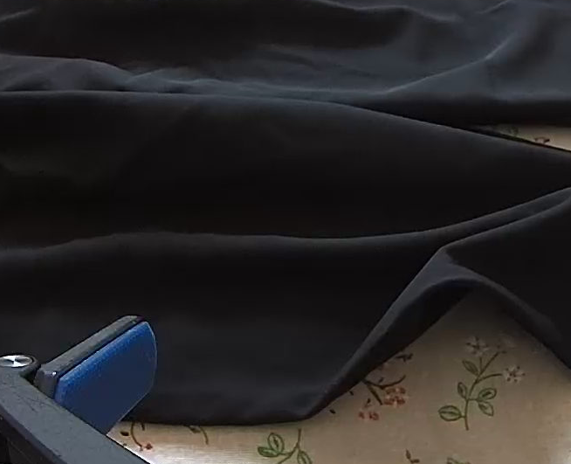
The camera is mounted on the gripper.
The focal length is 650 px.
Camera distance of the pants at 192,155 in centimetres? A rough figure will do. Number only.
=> 33
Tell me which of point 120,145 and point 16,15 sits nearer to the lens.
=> point 120,145
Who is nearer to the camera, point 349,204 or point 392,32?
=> point 349,204
